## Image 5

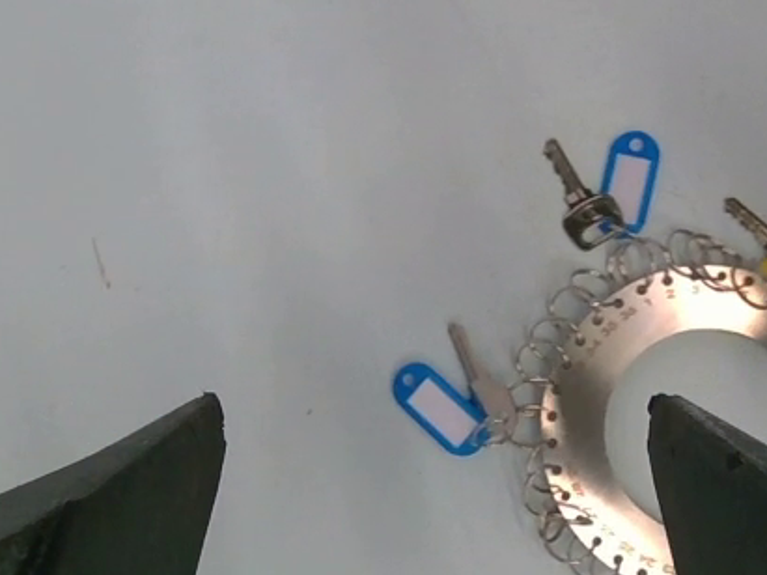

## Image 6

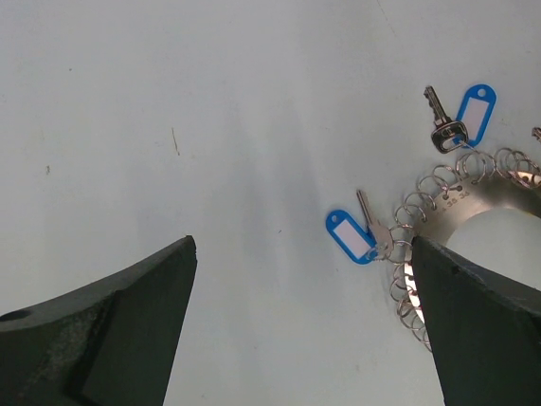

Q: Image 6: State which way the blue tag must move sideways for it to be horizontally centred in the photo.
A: left
